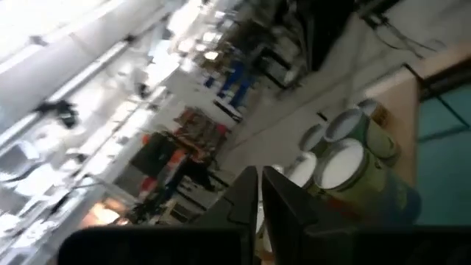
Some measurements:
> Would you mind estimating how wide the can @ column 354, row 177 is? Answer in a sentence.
The real-world width of the can @ column 354, row 177 is close to 5.7 centimetres.
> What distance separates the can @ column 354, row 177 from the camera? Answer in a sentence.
The estimated depth of the can @ column 354, row 177 from the camera is 23.7 centimetres.
